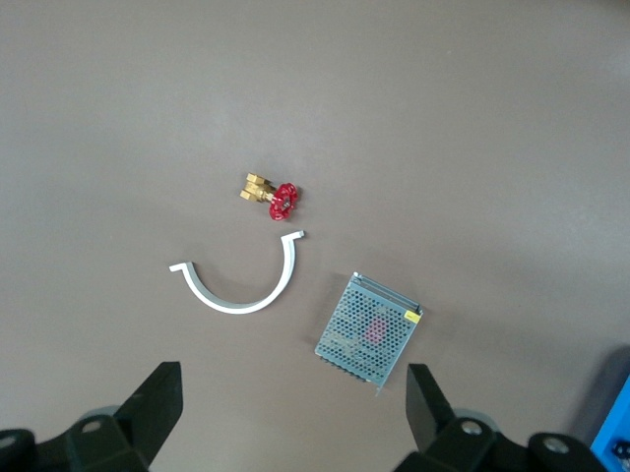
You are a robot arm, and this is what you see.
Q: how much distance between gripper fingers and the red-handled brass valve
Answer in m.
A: Right now, the red-handled brass valve is 0.372 m from the gripper tips.
